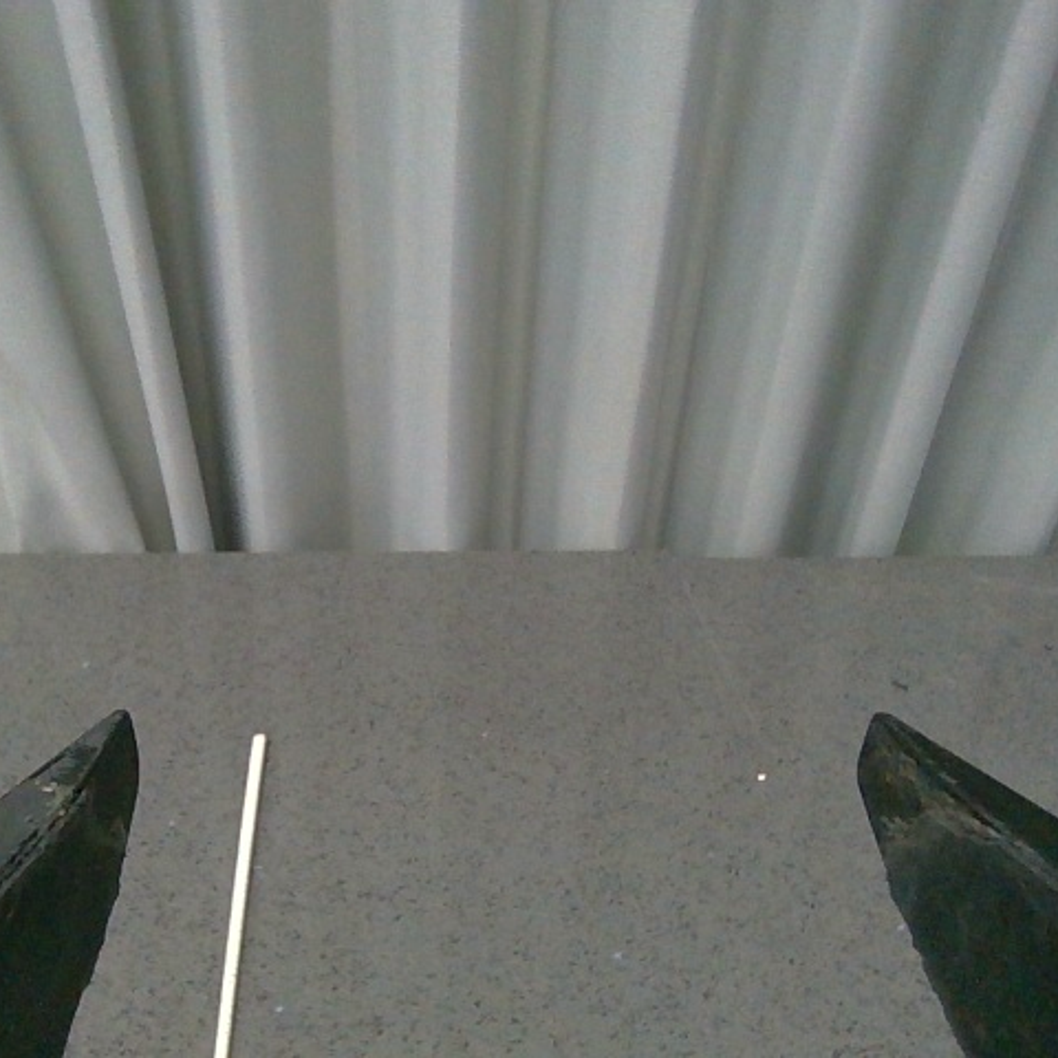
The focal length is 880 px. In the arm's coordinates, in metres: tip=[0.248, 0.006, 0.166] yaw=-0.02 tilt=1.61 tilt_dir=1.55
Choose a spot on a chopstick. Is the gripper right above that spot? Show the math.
Chopstick: at (241, 895)
Going straight down, the gripper lands: below the picture
Offset right in the picture ≈ -0.095 m
Offset up in the picture ≈ 0.208 m
Picture right, in the arm's axes = (cos(yaw), sin(yaw)) = (cos(-0.02), sin(-0.02)) = (1.000, -0.020)
Picture up, in the arm's axes = (-sin(yaw), cos(yaw)) = (0.020, 1.000)
Move = offset right · picture right + offset up · picture up = -0.095 · (1.000, -0.020) + 0.208 · (0.020, 1.000) = (-0.091, 0.210) m
New position = tip + move = (0.248, 0.006) + (-0.091, 0.210) = (0.157, 0.216) m
Length of the move = √((-0.091)² + 0.210²) = 0.229 m
Lined up (within 0.02 m)? 0.229 ≥ 0.02, so no
